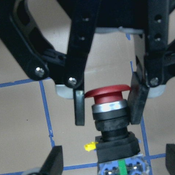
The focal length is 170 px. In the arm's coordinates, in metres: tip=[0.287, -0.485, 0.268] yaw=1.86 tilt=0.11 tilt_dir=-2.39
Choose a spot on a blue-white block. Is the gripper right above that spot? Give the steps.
Blue-white block: pixel (123, 168)
Where the gripper would land: (113, 148)
Offset right in the picture ≈ 0.007 m
Offset up in the picture ≈ -0.001 m
Picture right, in the arm's axes = (cos(yaw), sin(yaw)) = (cos(1.86), sin(1.86)) = (-0.285, 0.958)
Picture up, in the arm's axes = (-sin(yaw), cos(yaw)) = (-0.958, -0.285)
Move = offset right × picture right + offset up × picture up = 0.007 × (-0.285, 0.958) + (-0.001) × (-0.958, -0.285) = (-0.001, 0.007) m
Goal = tip + move = (0.287, -0.485) + (-0.001, 0.007) = (0.286, -0.478) m
Length of the move = √((-0.001)² + 0.007²) = 0.007 m
Lined up (within 0.02 m)? 0.007 < 0.02, so yes
